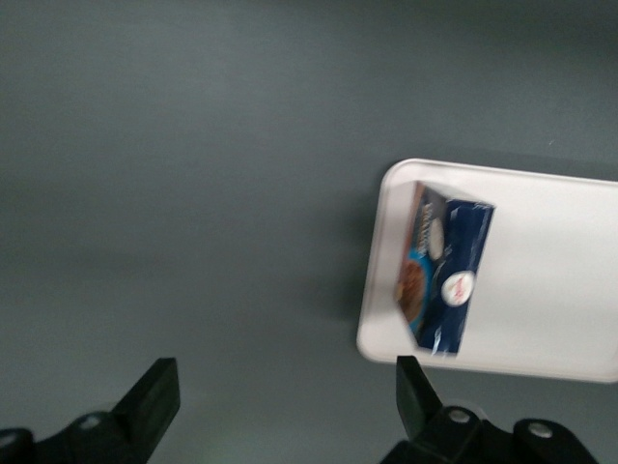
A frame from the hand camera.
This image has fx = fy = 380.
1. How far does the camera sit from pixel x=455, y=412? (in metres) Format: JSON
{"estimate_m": 0.104}
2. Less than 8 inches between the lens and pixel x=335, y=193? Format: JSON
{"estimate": false}
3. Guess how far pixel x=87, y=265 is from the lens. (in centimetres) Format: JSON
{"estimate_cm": 42.2}
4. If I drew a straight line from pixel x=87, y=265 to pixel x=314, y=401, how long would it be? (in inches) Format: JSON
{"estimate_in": 12.6}
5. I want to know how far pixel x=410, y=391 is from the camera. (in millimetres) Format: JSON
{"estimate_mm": 122}
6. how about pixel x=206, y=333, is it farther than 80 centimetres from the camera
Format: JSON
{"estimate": false}
